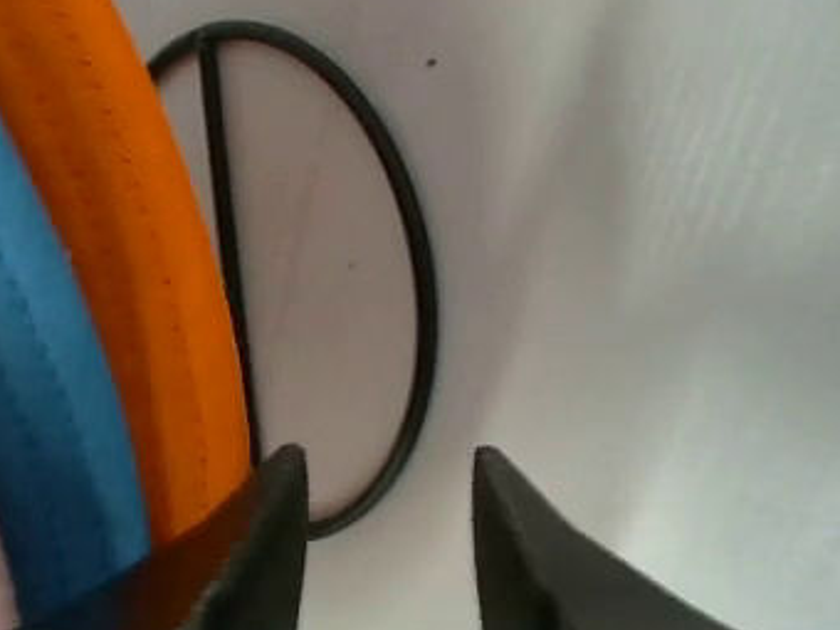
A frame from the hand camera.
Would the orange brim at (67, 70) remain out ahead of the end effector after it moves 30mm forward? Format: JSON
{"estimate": false}
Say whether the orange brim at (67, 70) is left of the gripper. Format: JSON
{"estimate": true}
